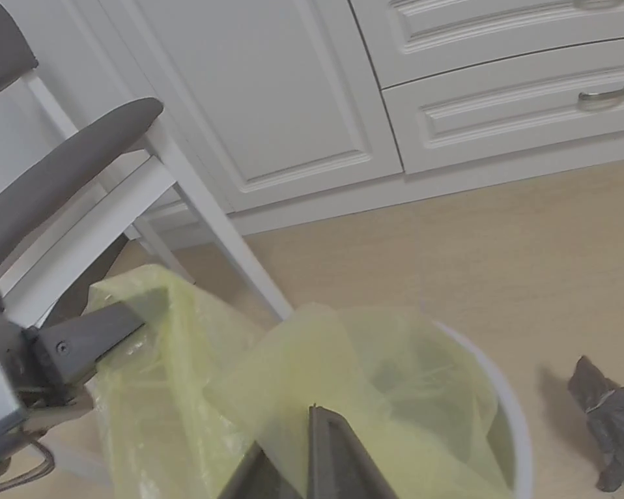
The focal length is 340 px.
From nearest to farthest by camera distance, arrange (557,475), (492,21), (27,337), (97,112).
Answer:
1. (27,337)
2. (557,475)
3. (492,21)
4. (97,112)

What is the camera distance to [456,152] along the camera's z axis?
0.596 meters

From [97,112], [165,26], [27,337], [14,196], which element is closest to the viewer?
[27,337]

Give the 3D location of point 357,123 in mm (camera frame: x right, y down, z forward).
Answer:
(85, -228, 589)

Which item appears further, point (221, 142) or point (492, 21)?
point (221, 142)

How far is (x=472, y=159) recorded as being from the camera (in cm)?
60.1

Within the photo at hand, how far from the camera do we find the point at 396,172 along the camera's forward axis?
653 millimetres

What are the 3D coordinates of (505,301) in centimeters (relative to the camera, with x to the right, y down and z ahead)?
(29.6, 8.0, 47.5)

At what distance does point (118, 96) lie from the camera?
1.969 ft

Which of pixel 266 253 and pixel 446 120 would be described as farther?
pixel 266 253

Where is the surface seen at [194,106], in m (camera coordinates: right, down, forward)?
(-0.227, -0.277, 0.603)

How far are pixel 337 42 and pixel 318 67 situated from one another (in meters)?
0.053

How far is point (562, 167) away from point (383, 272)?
42.8 cm

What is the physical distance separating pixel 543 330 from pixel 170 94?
0.750m

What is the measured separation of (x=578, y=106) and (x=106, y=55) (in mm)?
885

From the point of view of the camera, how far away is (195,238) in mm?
897

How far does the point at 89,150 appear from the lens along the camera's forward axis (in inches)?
10.40

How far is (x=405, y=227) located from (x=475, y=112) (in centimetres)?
25.7

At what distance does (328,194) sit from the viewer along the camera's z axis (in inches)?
28.62

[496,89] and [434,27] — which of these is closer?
[434,27]

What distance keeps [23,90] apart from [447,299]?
1.010 metres

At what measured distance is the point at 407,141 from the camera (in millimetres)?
598

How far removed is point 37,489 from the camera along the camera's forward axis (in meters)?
0.512
